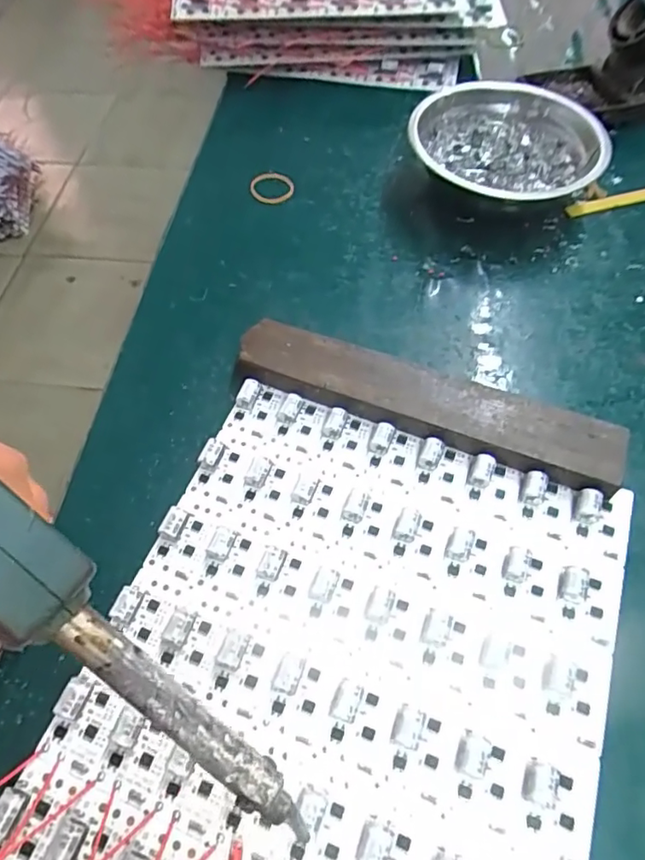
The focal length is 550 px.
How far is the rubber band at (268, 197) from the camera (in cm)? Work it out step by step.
Edges: (249, 188), (294, 188)
Actual size: about 3.2 cm
Size in pixels = 294 - 249 = 45 px
Depth = focal length * actual size / size in pixels = 550 * 3.2 / 45 = 39.1 cm
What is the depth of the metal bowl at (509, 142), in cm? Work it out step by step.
Edges: (410, 117), (609, 166)
Actual size: about 13.8 cm
Size in pixels = sqrt((609 - 410)^2 + (166 - 117)^2) = 205 px
Depth = focal length * actual size / size in pixels = 550 * 13.8 / 205 = 37.0 cm
